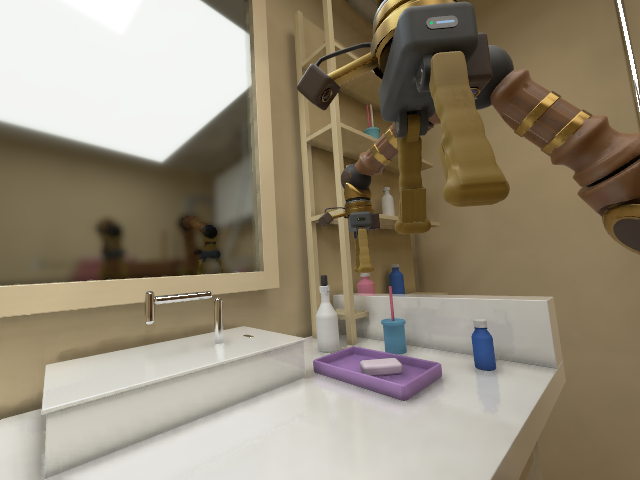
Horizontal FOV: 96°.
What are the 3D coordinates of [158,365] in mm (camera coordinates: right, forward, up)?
(-309, 547, -240)

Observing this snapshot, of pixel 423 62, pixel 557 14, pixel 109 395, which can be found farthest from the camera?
pixel 557 14

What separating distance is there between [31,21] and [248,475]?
1014 mm

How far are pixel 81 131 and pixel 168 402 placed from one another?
65.3cm

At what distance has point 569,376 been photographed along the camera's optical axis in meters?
1.258

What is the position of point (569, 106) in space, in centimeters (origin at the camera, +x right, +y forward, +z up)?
(35.6, 40.9, 19.1)

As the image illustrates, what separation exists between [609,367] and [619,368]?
2.9 centimetres

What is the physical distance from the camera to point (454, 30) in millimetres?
174

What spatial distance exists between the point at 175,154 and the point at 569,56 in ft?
5.592

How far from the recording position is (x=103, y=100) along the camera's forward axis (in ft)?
2.379

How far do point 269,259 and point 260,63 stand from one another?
2.354 ft

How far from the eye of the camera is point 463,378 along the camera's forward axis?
24.27 inches

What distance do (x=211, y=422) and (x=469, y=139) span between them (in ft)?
1.884

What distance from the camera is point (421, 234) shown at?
178.2 centimetres

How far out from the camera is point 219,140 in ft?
3.044

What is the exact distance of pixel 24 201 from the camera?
607 mm

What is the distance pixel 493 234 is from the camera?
1.490 meters

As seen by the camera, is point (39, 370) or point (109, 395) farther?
point (39, 370)

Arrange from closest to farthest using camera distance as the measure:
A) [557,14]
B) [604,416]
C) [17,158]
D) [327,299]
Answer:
1. [17,158]
2. [327,299]
3. [604,416]
4. [557,14]

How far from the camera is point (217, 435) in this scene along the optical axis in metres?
0.456

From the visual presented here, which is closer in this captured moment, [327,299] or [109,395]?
[109,395]

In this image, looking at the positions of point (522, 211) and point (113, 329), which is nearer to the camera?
point (113, 329)

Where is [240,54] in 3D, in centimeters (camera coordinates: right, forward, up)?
(-28.4, 102.4, 66.3)
